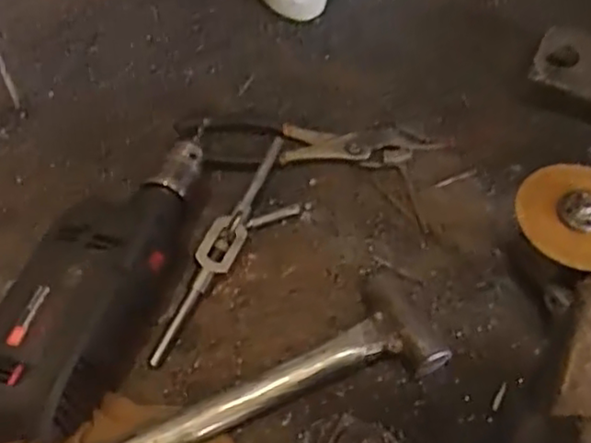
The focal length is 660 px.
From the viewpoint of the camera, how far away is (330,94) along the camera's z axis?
586 millimetres

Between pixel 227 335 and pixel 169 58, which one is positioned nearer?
pixel 227 335

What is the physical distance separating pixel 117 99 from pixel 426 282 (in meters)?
0.313

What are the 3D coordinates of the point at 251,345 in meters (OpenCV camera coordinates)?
(-0.031, 0.087, 0.466)

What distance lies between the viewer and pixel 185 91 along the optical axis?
23.03 inches

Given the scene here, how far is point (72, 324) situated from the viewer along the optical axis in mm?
398

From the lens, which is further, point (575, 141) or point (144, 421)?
point (575, 141)

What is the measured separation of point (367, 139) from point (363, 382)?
20.2 cm

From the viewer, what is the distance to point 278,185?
0.537 metres

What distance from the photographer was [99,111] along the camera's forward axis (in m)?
0.578

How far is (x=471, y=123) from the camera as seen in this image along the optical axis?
1.867 ft

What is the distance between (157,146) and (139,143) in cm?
1.6

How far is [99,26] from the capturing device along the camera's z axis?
24.30 inches

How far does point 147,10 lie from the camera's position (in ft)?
2.040

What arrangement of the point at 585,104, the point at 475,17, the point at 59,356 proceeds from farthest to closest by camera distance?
the point at 475,17 → the point at 585,104 → the point at 59,356

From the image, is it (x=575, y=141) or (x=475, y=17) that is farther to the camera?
(x=475, y=17)

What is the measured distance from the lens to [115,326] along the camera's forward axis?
0.417 meters

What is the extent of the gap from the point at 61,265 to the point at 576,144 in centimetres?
41.4

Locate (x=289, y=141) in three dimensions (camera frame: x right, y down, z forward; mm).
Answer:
(-5, -65, 541)

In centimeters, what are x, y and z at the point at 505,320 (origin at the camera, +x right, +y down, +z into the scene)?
(14.8, 7.0, 46.9)

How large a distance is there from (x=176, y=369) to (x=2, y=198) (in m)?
0.211

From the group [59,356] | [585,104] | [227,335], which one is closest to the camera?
[59,356]
